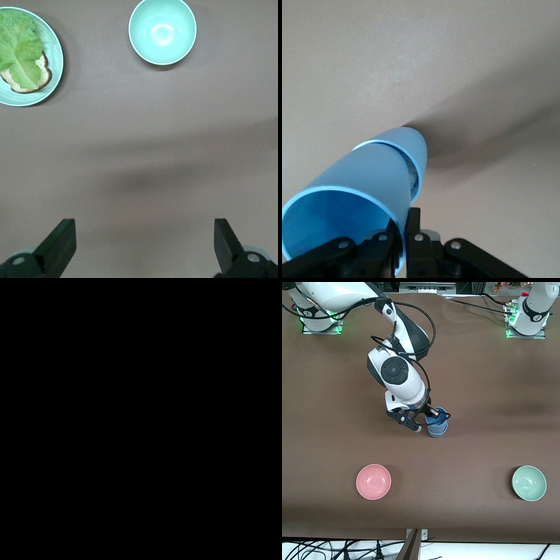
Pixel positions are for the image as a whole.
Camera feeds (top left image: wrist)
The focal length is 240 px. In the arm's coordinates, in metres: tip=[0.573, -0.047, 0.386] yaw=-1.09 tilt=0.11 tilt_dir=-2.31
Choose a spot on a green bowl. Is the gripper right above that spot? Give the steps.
Green bowl: at (163, 30)
Where the gripper would land: (149, 129)
Offset right in the image: about 0.035 m
Offset up in the image: about 0.217 m
Image right, in the arm's axes = (cos(yaw), sin(yaw)) = (cos(-1.09), sin(-1.09)) = (0.462, -0.887)
Image up, in the arm's axes = (-sin(yaw), cos(yaw)) = (0.887, 0.462)
Move = offset right * image right + offset up * image up = 0.035 * (0.462, -0.887) + 0.217 * (0.887, 0.462) = (0.209, 0.069) m
Target = tip + move = (0.573, -0.047) + (0.209, 0.069) = (0.782, 0.022) m
Length of the move = sqrt(0.209^2 + 0.069^2) = 0.220 m
Lined up (within 0.02 m)? 0.220 >= 0.02, so no
